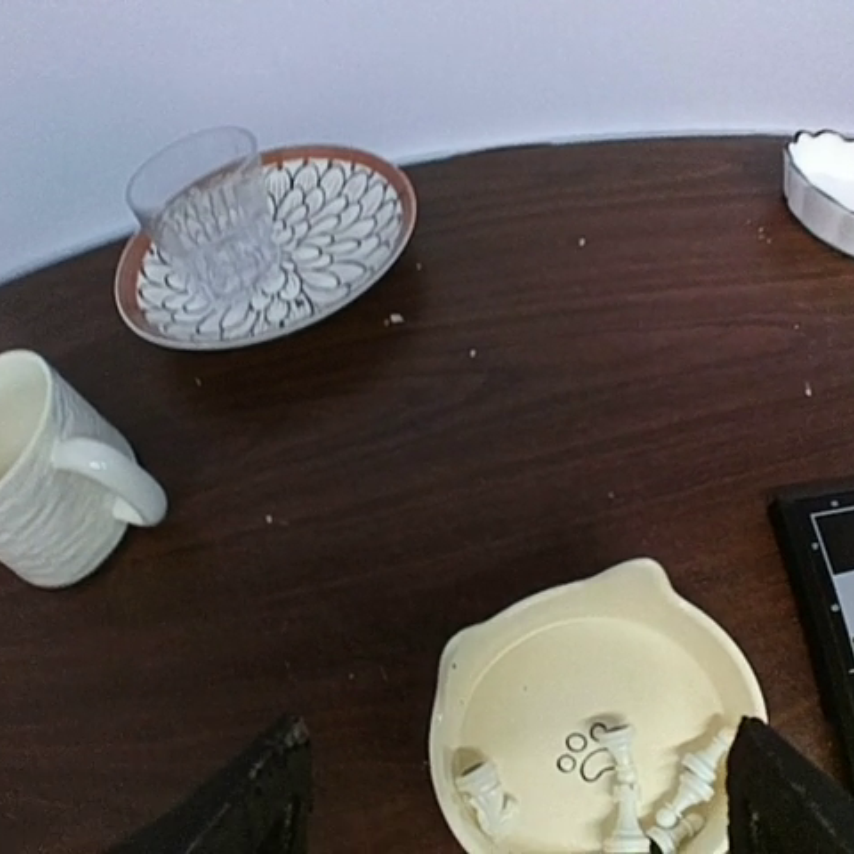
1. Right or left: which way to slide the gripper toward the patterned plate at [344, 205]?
left
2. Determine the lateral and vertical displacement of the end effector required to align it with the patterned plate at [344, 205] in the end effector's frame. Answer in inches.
5.1 inches to the left, 3.2 inches up
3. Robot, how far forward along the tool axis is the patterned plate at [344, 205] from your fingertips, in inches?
14.4 inches
